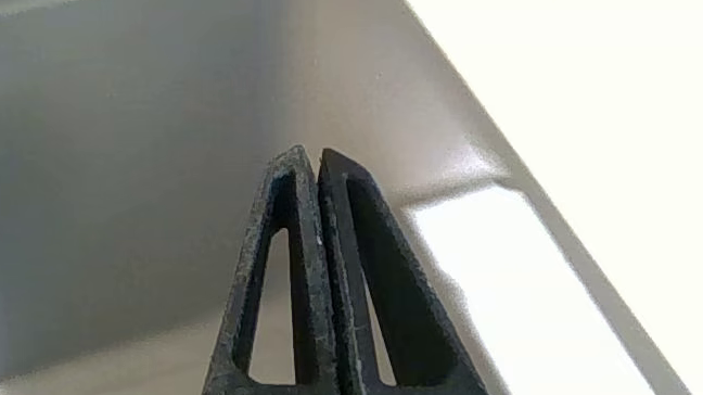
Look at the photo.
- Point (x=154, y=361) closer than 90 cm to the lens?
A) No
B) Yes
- A
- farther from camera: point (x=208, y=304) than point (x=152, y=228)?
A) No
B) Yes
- B
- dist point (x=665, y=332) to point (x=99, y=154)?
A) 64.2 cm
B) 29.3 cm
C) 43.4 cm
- A
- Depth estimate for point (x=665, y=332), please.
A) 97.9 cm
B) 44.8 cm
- B
